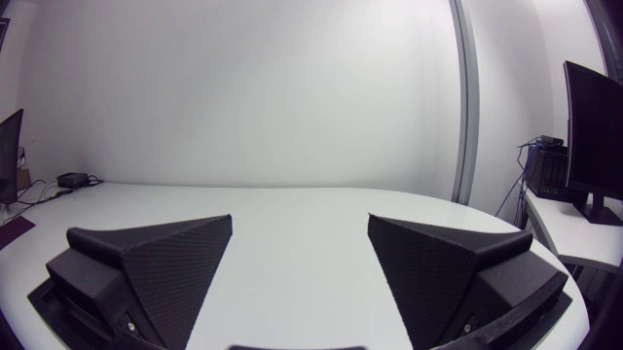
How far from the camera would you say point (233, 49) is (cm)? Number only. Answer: 69.3
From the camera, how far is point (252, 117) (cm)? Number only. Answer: 75.5
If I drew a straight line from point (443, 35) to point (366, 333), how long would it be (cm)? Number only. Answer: 103.0
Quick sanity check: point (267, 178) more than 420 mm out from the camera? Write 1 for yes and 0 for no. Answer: 1
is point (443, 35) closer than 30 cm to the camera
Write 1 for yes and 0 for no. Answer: 0
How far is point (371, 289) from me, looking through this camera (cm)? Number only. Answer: 28.1
